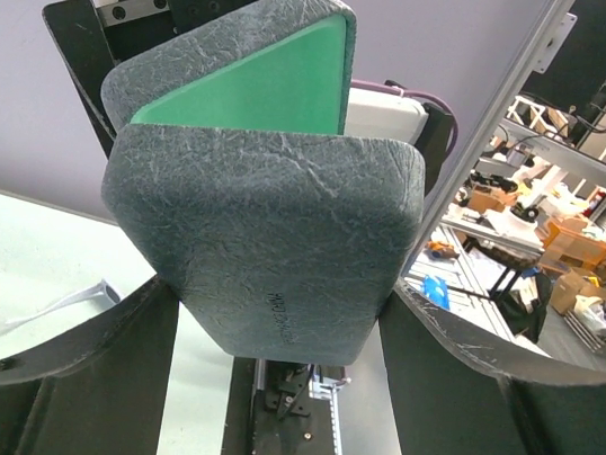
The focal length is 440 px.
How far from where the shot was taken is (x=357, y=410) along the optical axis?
0.704m

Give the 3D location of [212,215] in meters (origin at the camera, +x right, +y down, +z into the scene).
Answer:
(-0.018, -0.002, 0.086)

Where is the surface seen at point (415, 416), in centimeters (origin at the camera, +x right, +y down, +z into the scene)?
(2.6, 4.4, 10.5)

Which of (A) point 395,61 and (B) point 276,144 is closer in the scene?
(B) point 276,144

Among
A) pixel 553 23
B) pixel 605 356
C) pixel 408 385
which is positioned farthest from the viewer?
pixel 605 356

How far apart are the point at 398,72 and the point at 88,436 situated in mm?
816

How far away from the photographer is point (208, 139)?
0.084 metres

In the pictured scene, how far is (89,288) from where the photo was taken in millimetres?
693

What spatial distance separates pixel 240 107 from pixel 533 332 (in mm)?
2632

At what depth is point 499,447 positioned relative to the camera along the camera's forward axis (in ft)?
0.221

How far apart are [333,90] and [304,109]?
1.0 centimetres

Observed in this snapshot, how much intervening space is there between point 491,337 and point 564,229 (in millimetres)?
3466

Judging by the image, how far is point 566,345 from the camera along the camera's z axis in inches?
102.73

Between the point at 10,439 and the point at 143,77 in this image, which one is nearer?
the point at 10,439

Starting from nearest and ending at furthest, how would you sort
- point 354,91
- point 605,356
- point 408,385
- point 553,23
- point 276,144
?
point 276,144, point 408,385, point 354,91, point 553,23, point 605,356

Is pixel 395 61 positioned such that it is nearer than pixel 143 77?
No

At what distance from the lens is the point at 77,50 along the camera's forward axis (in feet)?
0.629

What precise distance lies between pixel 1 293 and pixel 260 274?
2.295 ft

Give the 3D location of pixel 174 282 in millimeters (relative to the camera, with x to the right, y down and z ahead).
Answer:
(-36, 15, 120)

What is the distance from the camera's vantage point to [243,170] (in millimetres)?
81

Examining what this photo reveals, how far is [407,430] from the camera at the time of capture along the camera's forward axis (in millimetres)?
112

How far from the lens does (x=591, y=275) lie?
3.128 metres

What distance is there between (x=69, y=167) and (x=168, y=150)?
919 millimetres
